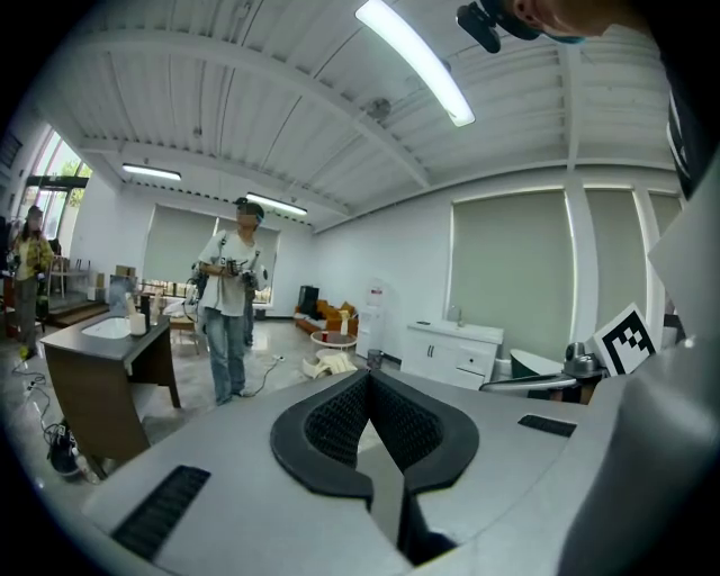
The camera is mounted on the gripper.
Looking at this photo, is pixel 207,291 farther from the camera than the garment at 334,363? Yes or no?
Yes.
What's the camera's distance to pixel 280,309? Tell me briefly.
Looks like 4.30 meters.
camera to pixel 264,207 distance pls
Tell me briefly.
3.65 meters or so.
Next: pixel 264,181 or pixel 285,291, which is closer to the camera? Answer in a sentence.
Pixel 264,181 is closer.
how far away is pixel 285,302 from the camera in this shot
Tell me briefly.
Close to 4.38 meters.
